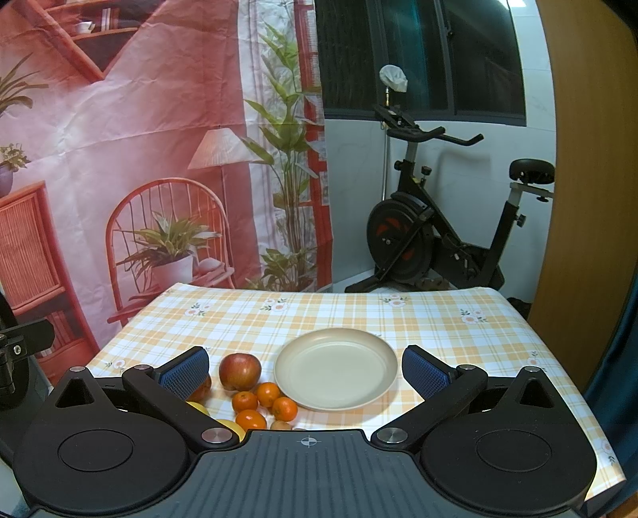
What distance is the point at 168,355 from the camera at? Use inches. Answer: About 20.6 in
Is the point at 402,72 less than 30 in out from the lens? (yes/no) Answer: No
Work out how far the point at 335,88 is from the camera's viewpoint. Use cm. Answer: About 159.8 cm
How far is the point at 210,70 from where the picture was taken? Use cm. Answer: About 72.0 cm
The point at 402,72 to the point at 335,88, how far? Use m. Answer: About 0.454 m
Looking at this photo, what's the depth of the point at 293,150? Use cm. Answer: About 104.6 cm
